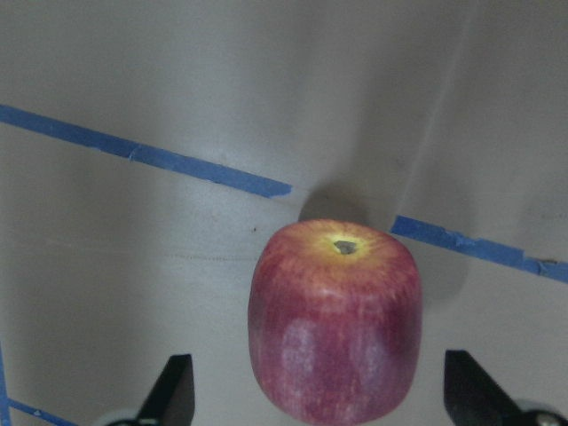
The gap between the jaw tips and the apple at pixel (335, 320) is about 3 centimeters.
